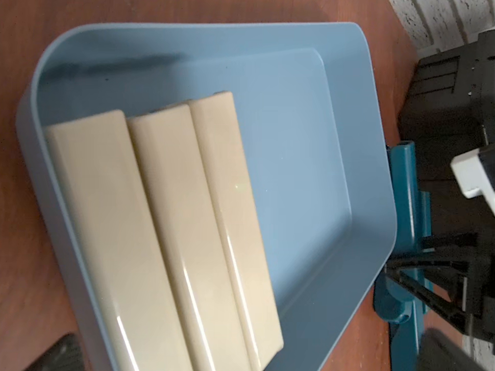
| fingertip approach offset of the storage box @ (301, 149) | 18cm. |
| the storage box @ (301, 149) left or right of hand | Right. |
